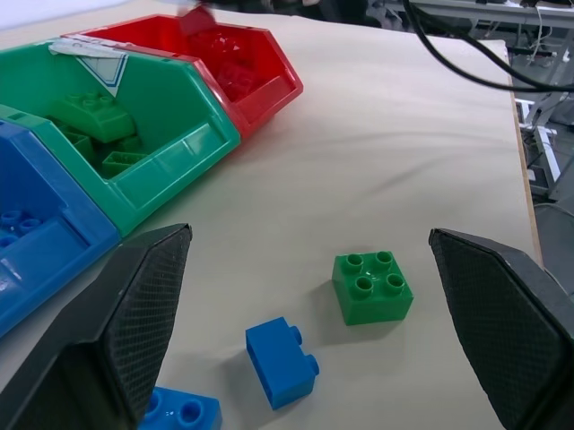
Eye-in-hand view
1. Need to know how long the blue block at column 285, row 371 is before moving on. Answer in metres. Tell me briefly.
The maximum extent of the blue block at column 285, row 371 is roughly 0.034 m.
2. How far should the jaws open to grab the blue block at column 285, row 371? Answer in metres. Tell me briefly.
The blue block at column 285, row 371 has a width of 0.021 m.
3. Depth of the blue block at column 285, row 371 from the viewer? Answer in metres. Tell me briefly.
The z-distance from the camera to the blue block at column 285, row 371 is 0.144 m.
